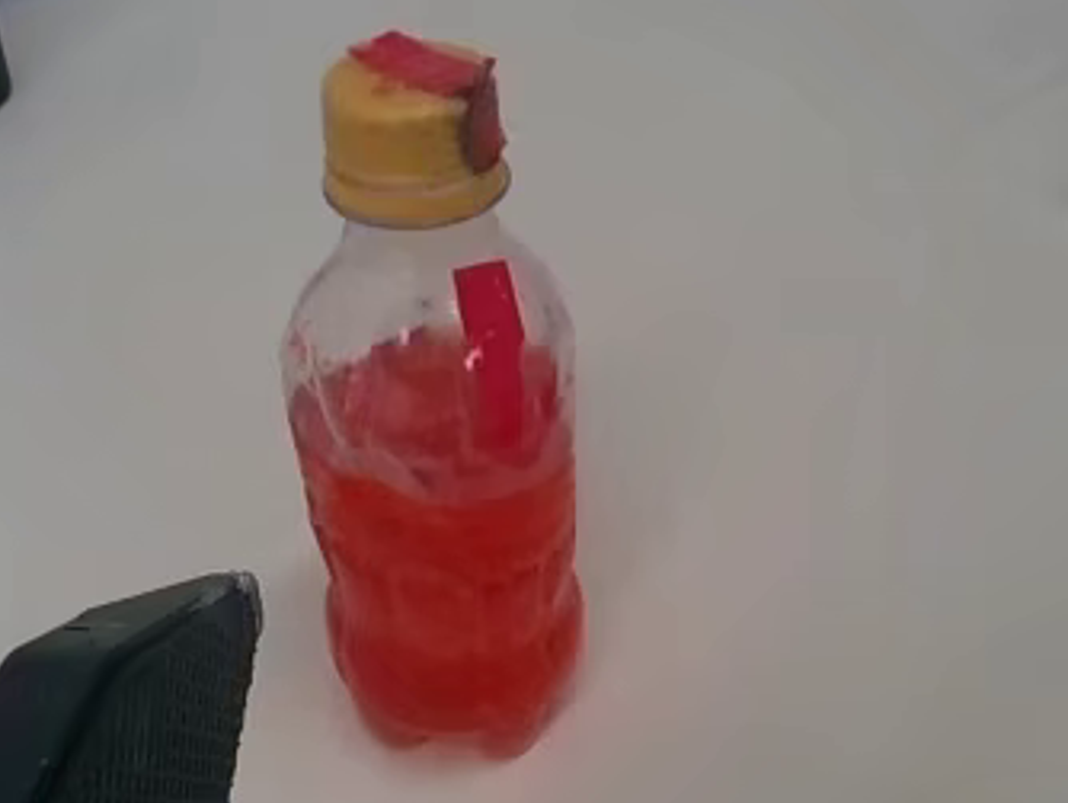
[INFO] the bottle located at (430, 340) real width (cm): 5.4
